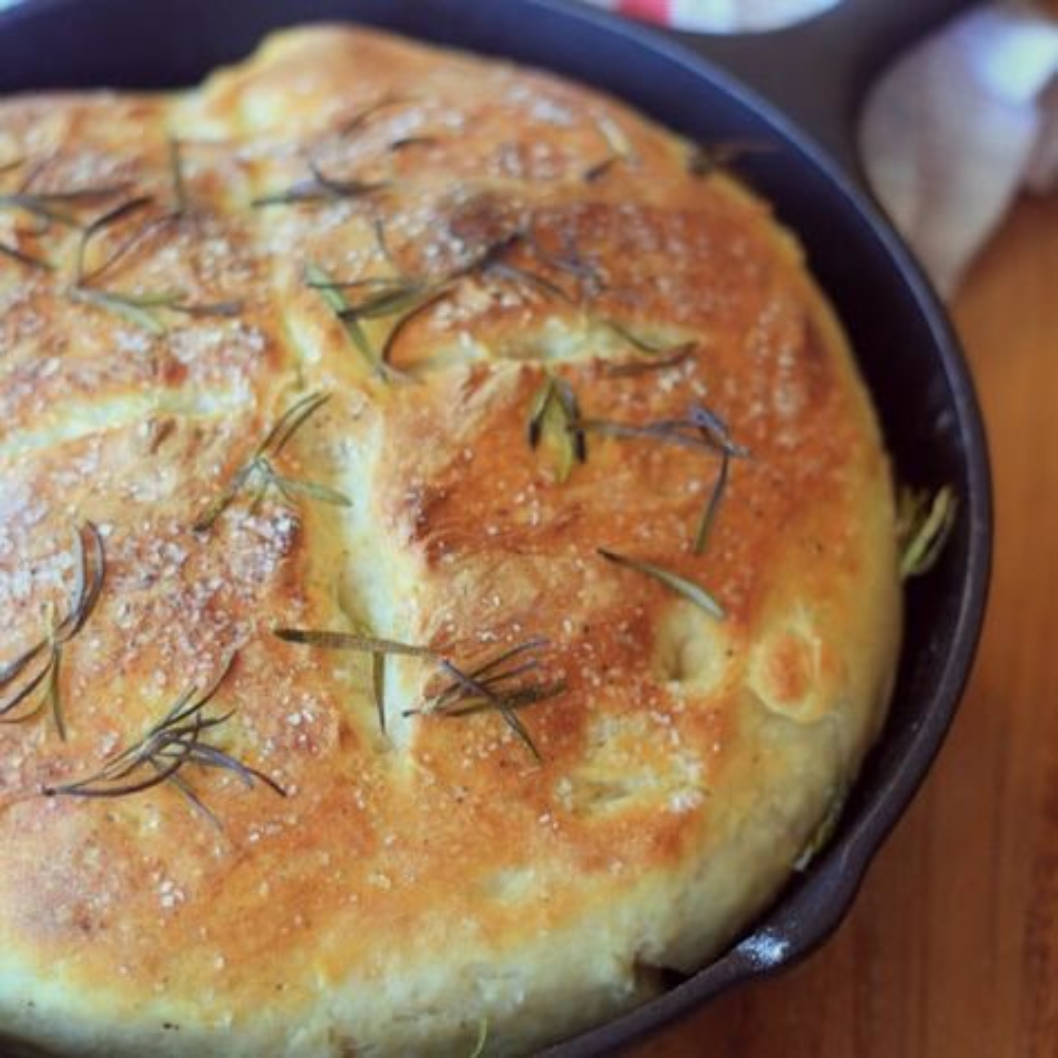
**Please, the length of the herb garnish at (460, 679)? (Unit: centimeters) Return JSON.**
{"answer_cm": 6.3}

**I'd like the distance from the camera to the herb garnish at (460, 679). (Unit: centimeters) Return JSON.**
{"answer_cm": 53.3}

